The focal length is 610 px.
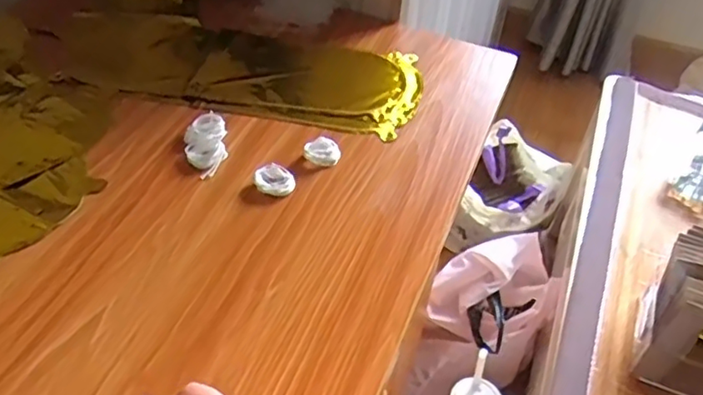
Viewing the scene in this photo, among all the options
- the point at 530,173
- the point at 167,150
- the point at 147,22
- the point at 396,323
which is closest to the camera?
the point at 396,323

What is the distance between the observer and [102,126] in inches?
21.91

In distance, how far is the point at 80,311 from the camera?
42.0 cm

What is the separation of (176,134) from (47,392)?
0.247m

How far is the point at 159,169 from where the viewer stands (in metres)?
0.520

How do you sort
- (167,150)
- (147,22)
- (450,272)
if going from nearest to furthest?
(167,150), (147,22), (450,272)

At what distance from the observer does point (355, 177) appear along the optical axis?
20.97 inches

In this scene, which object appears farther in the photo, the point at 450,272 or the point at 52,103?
the point at 450,272

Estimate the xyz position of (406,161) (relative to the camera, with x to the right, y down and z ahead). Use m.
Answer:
(0.049, -0.032, 0.541)

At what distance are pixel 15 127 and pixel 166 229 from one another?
192 millimetres

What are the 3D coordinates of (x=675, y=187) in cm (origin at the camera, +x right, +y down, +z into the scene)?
(53.1, -1.6, 99.4)

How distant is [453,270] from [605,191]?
313 mm

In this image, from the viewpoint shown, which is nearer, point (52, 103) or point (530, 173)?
point (52, 103)

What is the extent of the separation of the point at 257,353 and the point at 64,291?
0.147 meters

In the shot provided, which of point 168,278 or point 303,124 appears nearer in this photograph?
point 168,278

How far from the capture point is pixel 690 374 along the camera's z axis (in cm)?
73.3

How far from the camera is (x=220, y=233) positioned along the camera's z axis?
0.477m

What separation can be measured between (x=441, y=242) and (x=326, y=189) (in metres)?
0.107

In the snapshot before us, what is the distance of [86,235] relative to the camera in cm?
46.5

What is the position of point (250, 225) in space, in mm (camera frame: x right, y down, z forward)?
(-80, 22, 483)

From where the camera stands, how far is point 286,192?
50.7cm

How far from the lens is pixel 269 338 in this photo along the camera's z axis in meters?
0.416

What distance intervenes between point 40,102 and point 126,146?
0.361 feet
